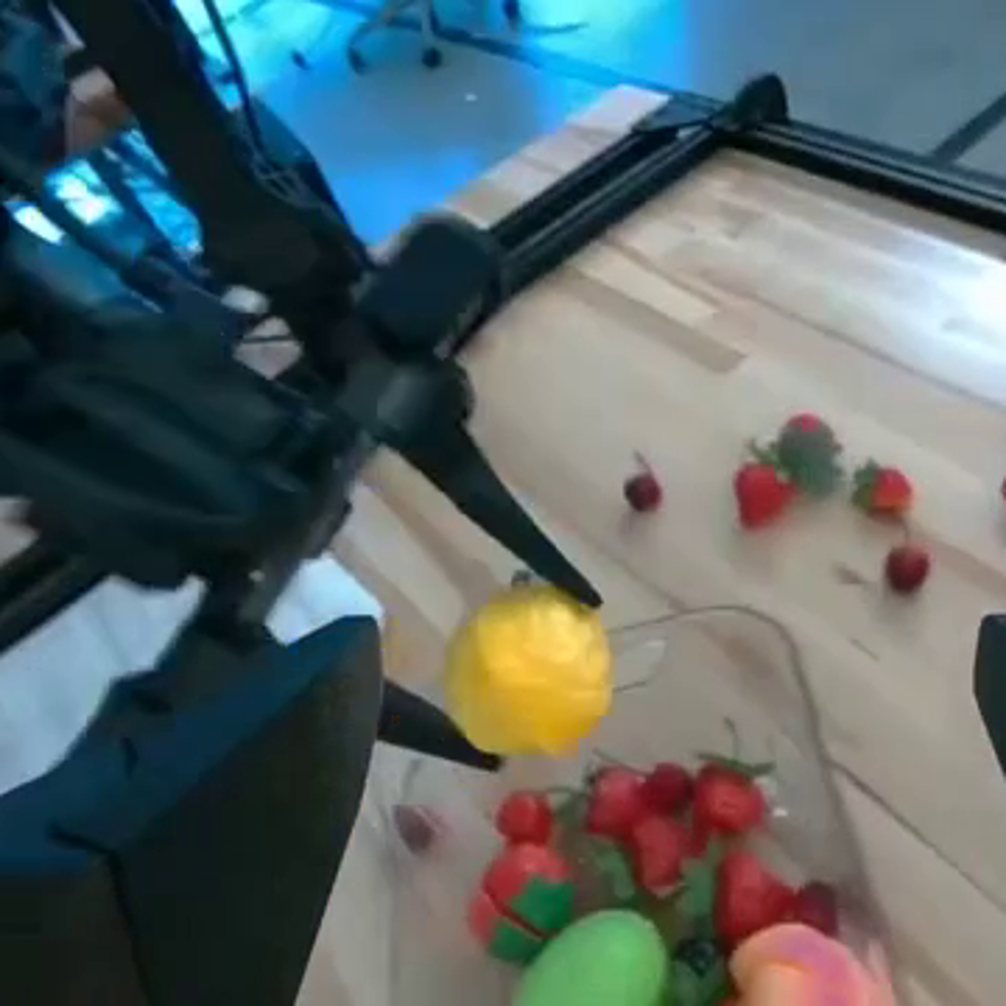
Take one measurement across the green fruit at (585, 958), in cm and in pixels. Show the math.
Real span: about 4.9 cm
Edges: (537, 958), (666, 958)
Span in the image = 666 - 537 = 129 px
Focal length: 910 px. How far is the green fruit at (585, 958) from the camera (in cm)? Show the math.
Distance = focal length * real span / span in the image = 910 * 4.9 / 129 = 34.6 cm
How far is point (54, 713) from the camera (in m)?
0.521
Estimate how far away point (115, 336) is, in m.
0.233
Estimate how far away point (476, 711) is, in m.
0.250
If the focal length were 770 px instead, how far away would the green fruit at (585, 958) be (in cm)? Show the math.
Distance = focal length * real span / span in the image = 770 * 4.9 / 129 = 29.2 cm
